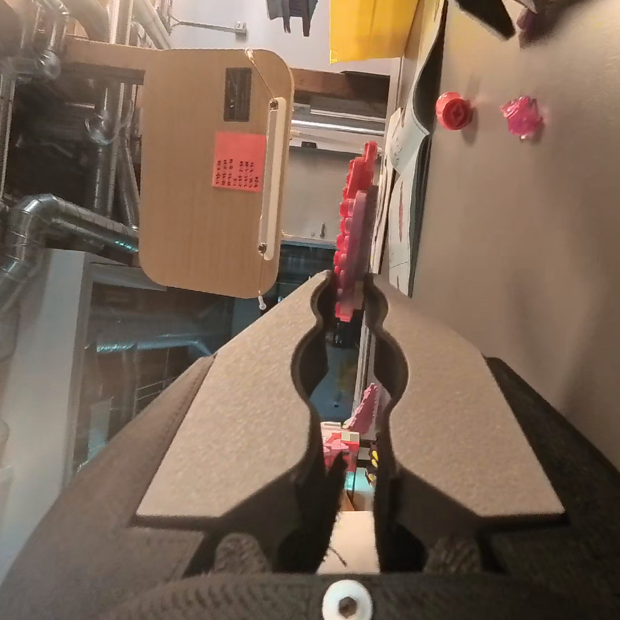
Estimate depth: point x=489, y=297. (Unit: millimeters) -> Approximately 164 mm
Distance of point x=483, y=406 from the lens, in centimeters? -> Approximately 8.0 cm
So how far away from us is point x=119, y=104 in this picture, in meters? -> Approximately 3.395 m
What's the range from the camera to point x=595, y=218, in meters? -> Approximately 0.099 m
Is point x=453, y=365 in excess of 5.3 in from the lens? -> No
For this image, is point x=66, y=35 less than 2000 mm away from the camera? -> No
